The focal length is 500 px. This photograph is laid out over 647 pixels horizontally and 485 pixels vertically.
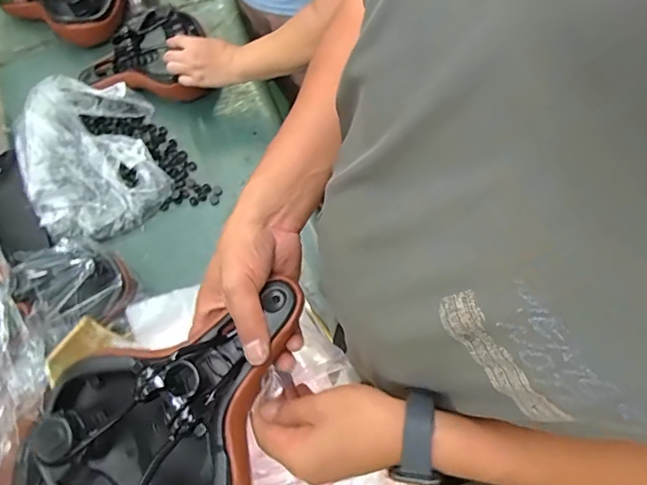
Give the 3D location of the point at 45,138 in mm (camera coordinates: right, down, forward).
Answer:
(-480, -180, 852)

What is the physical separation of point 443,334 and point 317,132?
22.6cm

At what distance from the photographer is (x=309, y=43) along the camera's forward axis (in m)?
0.721

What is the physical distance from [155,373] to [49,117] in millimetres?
689

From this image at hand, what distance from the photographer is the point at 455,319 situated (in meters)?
0.275

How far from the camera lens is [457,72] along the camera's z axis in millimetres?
222

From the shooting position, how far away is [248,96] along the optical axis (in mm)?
943

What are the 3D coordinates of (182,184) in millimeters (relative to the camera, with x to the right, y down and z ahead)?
(-251, -104, 884)

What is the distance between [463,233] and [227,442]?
25.9 cm

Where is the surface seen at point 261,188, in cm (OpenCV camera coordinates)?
(-5.4, -4.8, 43.4)

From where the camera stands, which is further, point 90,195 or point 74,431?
point 90,195

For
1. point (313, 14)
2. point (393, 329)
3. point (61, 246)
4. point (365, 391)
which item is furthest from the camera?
point (61, 246)

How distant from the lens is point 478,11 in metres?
0.204

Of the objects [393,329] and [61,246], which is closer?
[393,329]

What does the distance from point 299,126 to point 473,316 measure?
0.835 feet

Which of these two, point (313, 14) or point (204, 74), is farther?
point (204, 74)

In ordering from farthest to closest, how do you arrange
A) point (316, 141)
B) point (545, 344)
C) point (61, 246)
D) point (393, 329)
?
point (61, 246) → point (316, 141) → point (393, 329) → point (545, 344)

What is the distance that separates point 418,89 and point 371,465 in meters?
0.281

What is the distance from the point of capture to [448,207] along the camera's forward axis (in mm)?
253

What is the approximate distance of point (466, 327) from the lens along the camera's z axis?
270 millimetres

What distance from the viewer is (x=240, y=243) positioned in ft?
1.339

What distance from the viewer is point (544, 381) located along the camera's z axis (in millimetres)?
247

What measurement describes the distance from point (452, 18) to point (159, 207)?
73.6 centimetres
